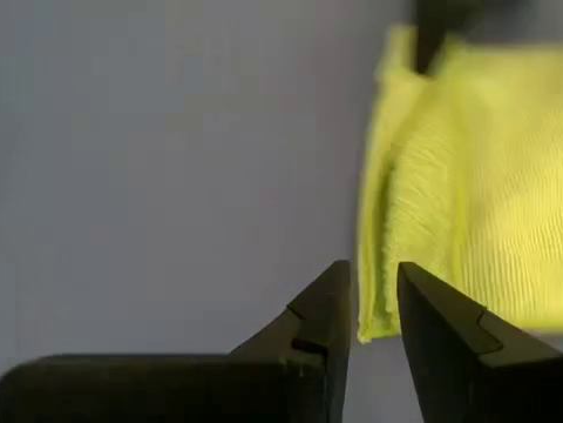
how far from the small lime-green towel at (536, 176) are the gripper tips right now
A. 0.26 meters
B. 0.12 meters
C. 0.58 meters
B
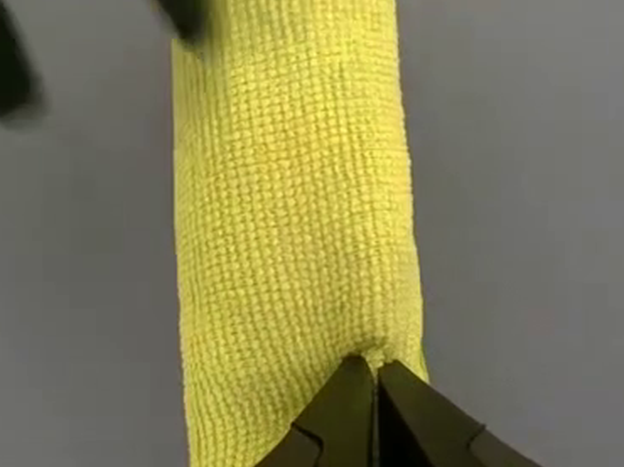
how far from the small lime-green towel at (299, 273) are the gripper tips right now
A rough figure will do.
0.03 meters
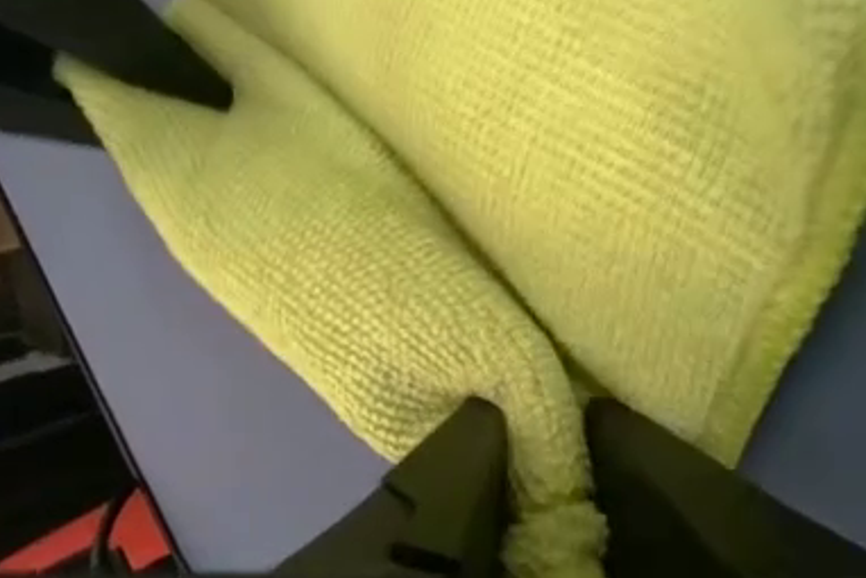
how far from the small lime-green towel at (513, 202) are the gripper tips right now
A. 0.04 meters
B. 0.02 meters
A
